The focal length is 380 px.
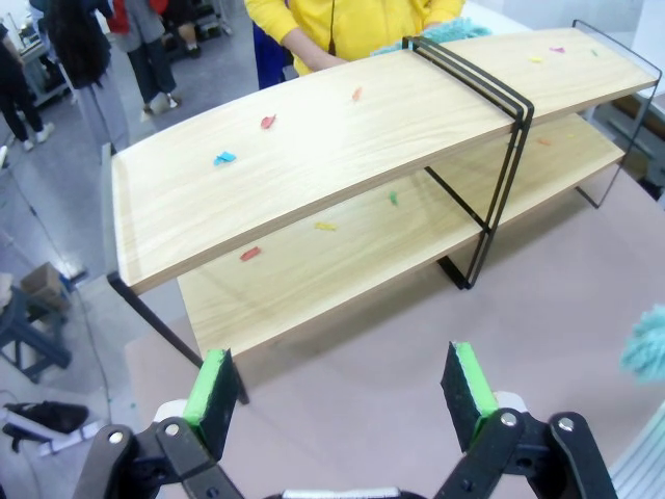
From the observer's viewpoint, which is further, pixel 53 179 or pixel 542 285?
pixel 53 179

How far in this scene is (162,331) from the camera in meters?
0.310

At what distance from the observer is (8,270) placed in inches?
77.38

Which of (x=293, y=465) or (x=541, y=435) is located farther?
(x=293, y=465)

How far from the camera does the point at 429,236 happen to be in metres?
0.487

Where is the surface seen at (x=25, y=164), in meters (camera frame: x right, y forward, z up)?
(-3.028, 2.757, 0.890)

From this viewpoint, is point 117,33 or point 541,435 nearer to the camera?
point 541,435

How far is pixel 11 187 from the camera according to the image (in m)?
2.582

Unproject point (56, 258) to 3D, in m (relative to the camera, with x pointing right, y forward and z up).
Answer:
(-1.793, 1.993, -0.021)

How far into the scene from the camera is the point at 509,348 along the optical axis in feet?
1.795

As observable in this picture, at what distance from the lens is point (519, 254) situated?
2.118ft

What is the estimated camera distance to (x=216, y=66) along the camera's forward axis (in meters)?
3.232

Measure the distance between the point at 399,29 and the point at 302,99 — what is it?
0.512 meters

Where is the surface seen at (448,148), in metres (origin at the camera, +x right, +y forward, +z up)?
(0.106, 0.324, 0.098)

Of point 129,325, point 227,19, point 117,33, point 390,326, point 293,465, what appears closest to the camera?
point 293,465

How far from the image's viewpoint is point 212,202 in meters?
0.303

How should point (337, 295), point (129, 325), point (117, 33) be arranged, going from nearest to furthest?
point (337, 295) < point (129, 325) < point (117, 33)

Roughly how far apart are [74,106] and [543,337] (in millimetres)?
4597

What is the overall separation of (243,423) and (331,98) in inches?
18.29

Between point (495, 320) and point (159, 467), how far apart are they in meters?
0.589

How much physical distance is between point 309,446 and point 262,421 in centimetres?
8.0

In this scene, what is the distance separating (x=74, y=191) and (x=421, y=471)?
9.573 feet

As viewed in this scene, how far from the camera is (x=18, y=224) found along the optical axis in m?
2.268
